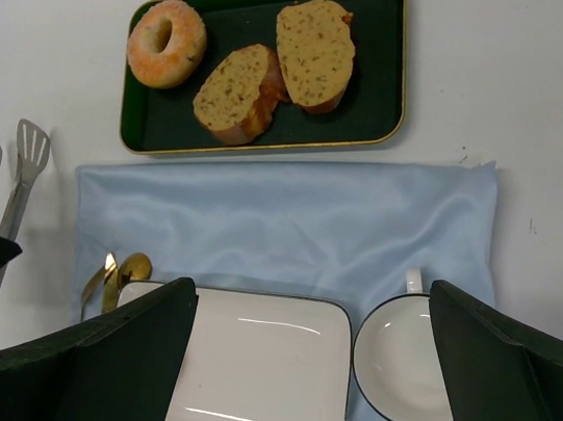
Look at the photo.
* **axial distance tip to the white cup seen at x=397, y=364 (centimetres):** 6.2
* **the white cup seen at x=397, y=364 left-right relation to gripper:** right
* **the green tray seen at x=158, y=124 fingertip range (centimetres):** 39.4
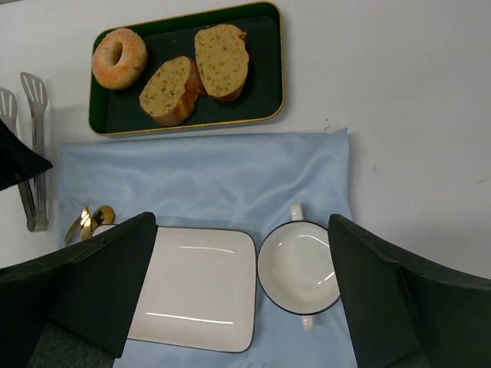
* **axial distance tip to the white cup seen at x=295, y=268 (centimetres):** 7.9
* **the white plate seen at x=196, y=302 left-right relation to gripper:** left
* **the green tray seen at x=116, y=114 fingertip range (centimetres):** 42.1
